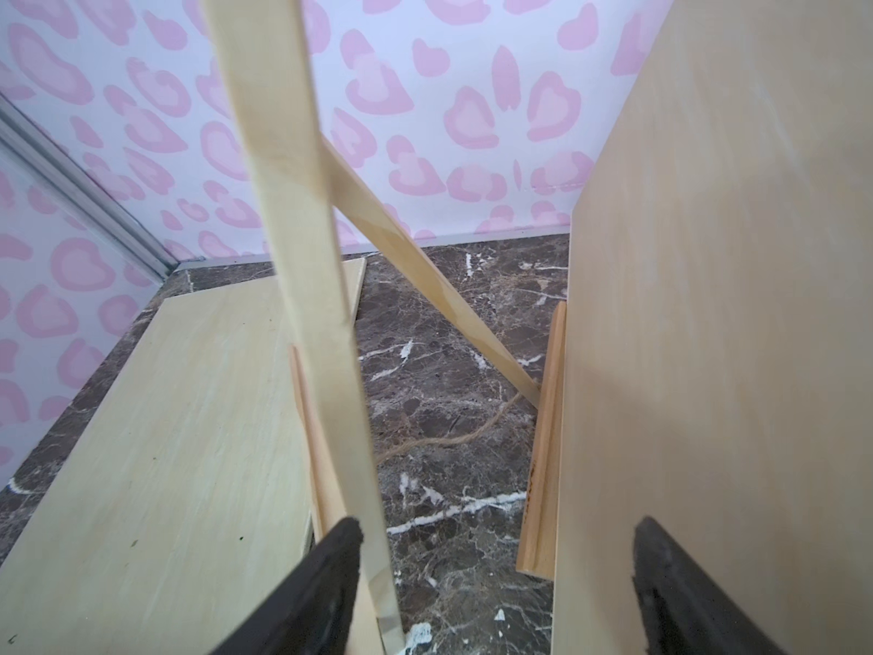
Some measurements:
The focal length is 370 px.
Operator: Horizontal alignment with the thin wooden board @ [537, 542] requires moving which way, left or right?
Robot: Relative to the end effector, the thin wooden board @ [537, 542] falls on the right.
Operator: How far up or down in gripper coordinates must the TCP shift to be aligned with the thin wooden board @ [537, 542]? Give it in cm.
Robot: For the arm to point straight at the thin wooden board @ [537, 542], its up/down shift in the gripper's own frame is 15.0 centimeters down.
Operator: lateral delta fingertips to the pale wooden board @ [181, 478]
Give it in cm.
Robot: The arm's lateral step to align the jaws with the pale wooden board @ [181, 478] is 29.7 centimeters to the left.
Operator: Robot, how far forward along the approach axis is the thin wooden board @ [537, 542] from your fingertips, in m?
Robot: Depth-wise, along the approach, the thin wooden board @ [537, 542] lies in front of the fingers by 0.105 meters.
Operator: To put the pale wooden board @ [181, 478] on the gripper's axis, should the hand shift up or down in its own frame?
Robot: In gripper coordinates, the vertical direction toward the pale wooden board @ [181, 478] is down.
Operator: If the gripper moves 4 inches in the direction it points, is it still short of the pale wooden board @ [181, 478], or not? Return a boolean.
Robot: True
